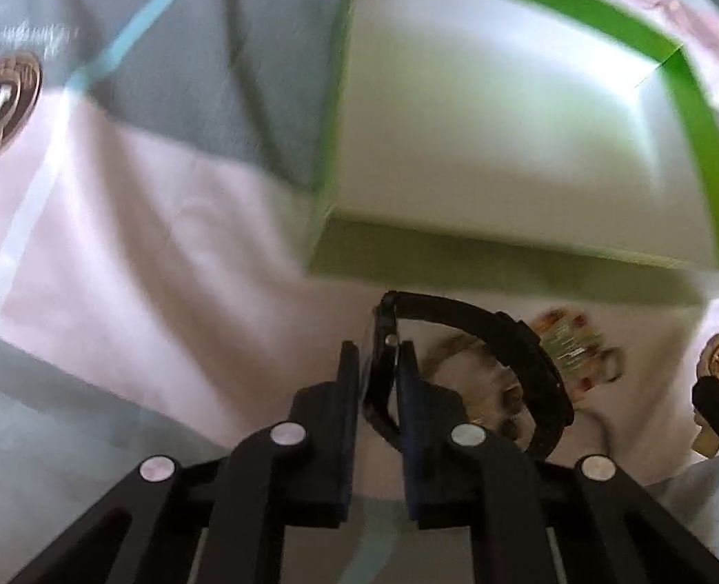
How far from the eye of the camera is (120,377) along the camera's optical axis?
161 mm

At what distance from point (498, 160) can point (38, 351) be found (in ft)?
0.873

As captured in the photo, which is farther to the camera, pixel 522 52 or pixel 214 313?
pixel 522 52

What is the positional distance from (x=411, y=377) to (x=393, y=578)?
0.422 ft

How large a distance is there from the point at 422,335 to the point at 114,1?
289 millimetres

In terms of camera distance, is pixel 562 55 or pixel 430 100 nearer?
pixel 430 100

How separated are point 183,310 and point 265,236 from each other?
5.1 cm

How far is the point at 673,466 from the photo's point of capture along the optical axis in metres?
0.213

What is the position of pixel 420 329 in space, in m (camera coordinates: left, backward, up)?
(-0.028, -0.198, -0.018)

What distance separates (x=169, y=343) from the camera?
6.66 inches

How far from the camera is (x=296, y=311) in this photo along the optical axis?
0.613ft

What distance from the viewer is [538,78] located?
26.2 cm

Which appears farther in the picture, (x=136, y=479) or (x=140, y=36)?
(x=140, y=36)

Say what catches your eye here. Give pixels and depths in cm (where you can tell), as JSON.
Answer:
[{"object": "box", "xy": [347, 84]}, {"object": "bed", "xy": [30, 236], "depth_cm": 16.2}, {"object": "black watch", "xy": [471, 360], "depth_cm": 20.0}]

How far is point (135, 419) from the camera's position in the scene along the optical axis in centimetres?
15.8

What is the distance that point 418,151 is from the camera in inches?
8.71

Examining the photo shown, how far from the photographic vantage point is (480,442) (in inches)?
3.06

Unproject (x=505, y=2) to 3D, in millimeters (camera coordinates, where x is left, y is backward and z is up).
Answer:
(-101, -231, 198)
